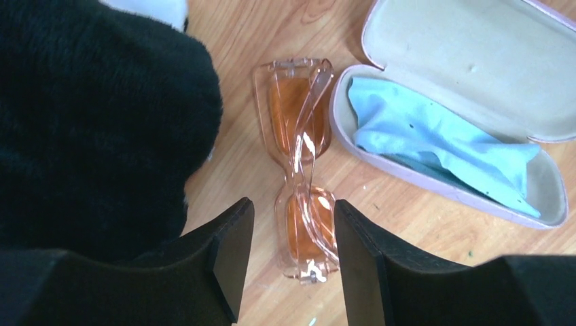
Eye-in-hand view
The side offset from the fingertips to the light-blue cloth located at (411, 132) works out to seven centimetres right.
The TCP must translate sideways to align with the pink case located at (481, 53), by twelve centimetres right.
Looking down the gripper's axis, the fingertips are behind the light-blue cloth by five centimetres.
